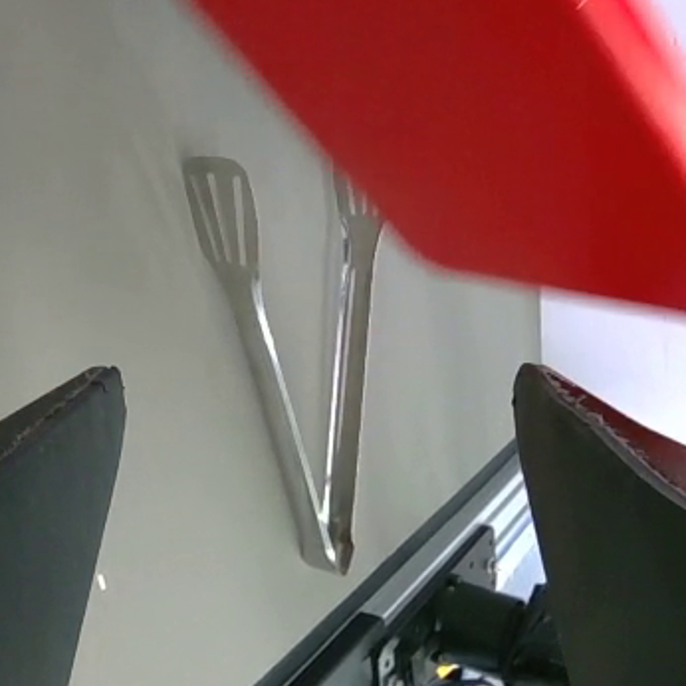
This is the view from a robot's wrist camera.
> Which way should the end effector shift to line up with the lid @ (480, 66), left or right?
right
> Forward gap along the gripper's pointing direction between gripper tips and the lid @ (480, 66)? Roughly is fine.
approximately 10 cm
